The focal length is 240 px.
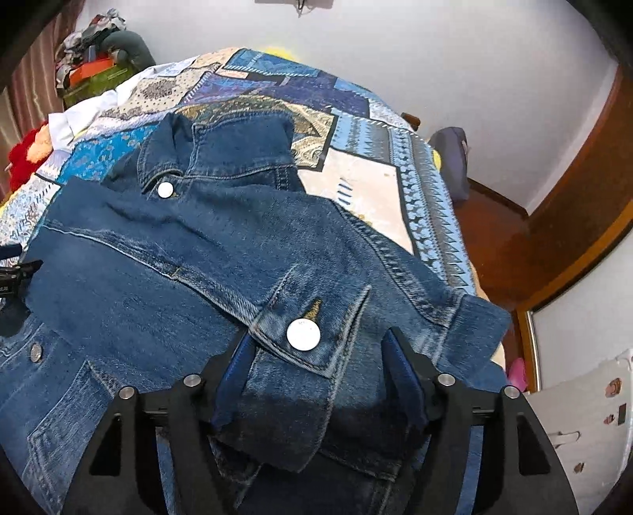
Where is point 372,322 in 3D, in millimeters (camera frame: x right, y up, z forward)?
(29, -30, 126)

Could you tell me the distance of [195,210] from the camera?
0.183 m

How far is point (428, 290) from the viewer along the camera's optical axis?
0.144 metres

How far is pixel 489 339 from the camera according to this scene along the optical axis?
0.360 ft

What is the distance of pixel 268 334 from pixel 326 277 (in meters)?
0.047

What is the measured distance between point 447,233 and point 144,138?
0.430 m

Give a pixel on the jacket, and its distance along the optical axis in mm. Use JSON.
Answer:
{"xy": [165, 269], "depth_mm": 141}

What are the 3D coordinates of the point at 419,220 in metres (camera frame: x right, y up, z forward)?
(0.103, 0.047, 0.231)

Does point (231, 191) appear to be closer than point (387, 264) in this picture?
No

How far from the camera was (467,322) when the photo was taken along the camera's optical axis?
0.118 m

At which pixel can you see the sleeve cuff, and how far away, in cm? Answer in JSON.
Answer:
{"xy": [304, 341], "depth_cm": 11.6}

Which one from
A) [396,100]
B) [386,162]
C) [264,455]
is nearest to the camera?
[264,455]

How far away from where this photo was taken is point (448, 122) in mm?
1143

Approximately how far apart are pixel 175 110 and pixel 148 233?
0.245 m

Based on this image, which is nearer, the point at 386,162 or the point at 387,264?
the point at 387,264

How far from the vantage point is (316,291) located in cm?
13.5

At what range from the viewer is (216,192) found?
0.189 meters

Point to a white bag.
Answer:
(585, 420)

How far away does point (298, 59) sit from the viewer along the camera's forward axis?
0.976m

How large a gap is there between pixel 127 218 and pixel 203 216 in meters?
0.087
